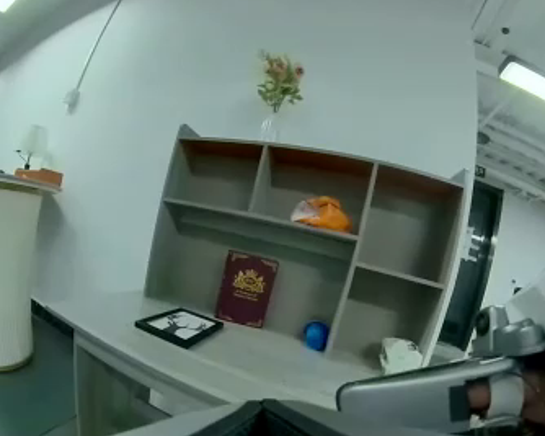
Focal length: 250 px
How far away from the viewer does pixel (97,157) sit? Around 107.7 cm.
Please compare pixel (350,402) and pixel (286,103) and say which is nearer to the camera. Going with pixel (350,402).
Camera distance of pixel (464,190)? Somewhere near 58.8 cm.
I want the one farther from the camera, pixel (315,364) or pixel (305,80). Pixel (305,80), it's more distant.
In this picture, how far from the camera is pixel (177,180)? Its depth is about 82.3 cm.
